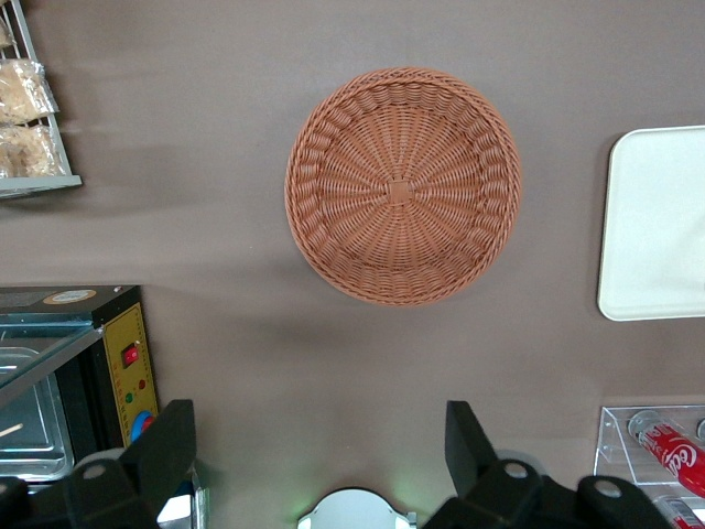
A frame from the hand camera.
Question: Which of the spot at pixel (649, 294) and the spot at pixel (451, 82) is at the greater distance from the camera? Reply in plain English.
Answer: The spot at pixel (649, 294), it's more distant.

Question: The spot at pixel (74, 249) and the spot at pixel (45, 389): which one is nearer to the camera? Reply in plain English.
Answer: Closer: the spot at pixel (45, 389)

Question: Depth to the spot at pixel (435, 269), please. Roughly is fine. Reply in plain English.
Answer: Close to 586 mm.

Question: Estimate the distance between the camera and the spot at pixel (401, 274). Roughly is fine. Reply in plain English.
Answer: Close to 593 mm.

Question: What's the camera's distance to the spot at pixel (150, 38)? Roughly is fine. Reply in plain English.
Answer: Looks like 541 mm.

Question: How far do you reckon the spot at pixel (401, 274) is from the spot at pixel (74, 249)? Roughly is fine. Reply in plain English.
Answer: roughly 473 mm

